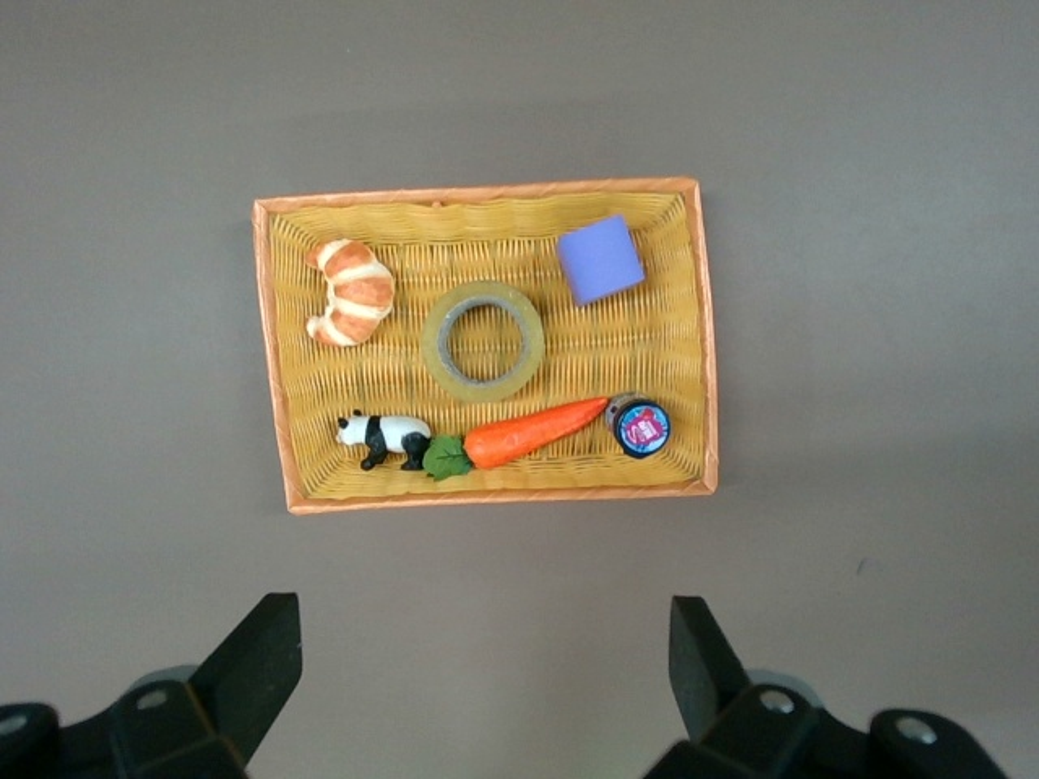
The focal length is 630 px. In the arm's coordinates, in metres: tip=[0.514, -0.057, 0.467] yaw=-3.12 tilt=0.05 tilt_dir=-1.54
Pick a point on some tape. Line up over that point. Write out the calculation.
Tape: at (463, 299)
Going straight down, the gripper lands at: (515, 443)
Error right in the image ≈ -0.044 m
Error up in the image ≈ 0.135 m
Image right, in the arm's axes = (cos(yaw), sin(yaw)) = (cos(-3.12), sin(-3.12)) = (-1.000, -0.022)
Image up, in the arm's axes = (-sin(yaw), cos(yaw)) = (0.022, -1.000)
Move = error right * image right + error up * image up = -0.044 * (-1.000, -0.022) + 0.135 * (0.022, -1.000) = (0.047, -0.134) m
Target = tip + move = (0.514, -0.057) + (0.047, -0.134) = (0.561, -0.191) m
Length of the move = sqrt(0.047^2 + (-0.134)^2) = 0.142 m
Lined up to begin with (within 0.02 m)? 0.142 >= 0.02, so no
